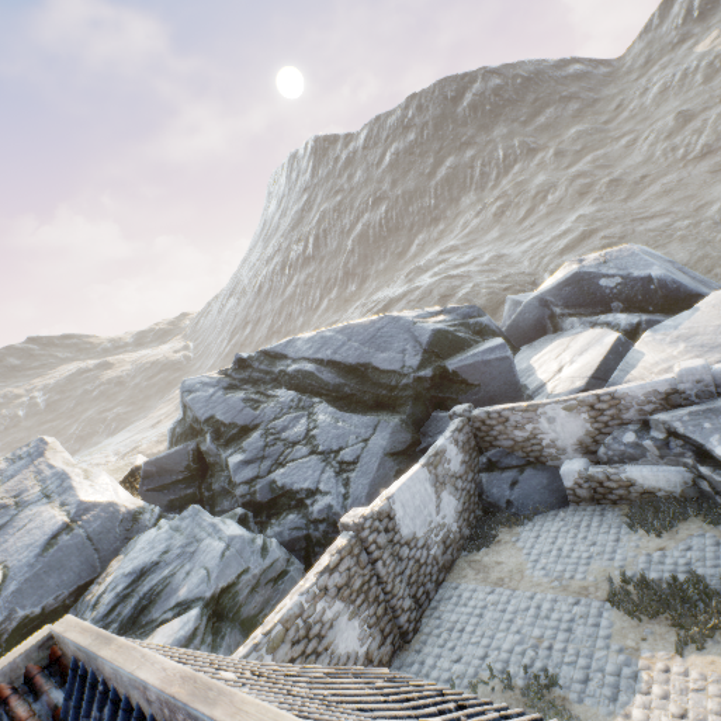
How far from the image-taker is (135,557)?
1331cm

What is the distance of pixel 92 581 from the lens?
13595 millimetres

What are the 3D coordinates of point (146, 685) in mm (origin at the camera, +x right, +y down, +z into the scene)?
(-1243, 1901, 2588)

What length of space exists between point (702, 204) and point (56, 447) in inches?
1920

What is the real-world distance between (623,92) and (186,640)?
3686 inches

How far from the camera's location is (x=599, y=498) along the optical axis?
12.2 meters

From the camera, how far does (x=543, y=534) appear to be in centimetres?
1190

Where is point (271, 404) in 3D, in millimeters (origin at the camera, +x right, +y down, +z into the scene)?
(-3486, 1776, 18014)

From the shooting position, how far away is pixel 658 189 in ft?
148

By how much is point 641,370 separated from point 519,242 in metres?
41.5

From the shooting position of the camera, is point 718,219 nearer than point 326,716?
No

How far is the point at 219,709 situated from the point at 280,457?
1384cm

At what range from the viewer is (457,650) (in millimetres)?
9343

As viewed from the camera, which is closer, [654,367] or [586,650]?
[586,650]

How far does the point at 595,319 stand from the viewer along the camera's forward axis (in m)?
18.8

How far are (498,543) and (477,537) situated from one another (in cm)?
69

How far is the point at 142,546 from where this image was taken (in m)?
13.7

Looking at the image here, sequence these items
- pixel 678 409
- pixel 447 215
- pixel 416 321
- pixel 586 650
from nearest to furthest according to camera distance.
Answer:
pixel 586 650 → pixel 678 409 → pixel 416 321 → pixel 447 215

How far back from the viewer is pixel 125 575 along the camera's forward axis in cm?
1252

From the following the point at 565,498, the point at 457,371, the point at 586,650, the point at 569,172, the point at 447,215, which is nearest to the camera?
the point at 586,650

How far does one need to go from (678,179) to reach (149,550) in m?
54.7

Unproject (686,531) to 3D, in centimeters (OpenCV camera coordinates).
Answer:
(761, 401, 999)

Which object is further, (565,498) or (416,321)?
(416,321)
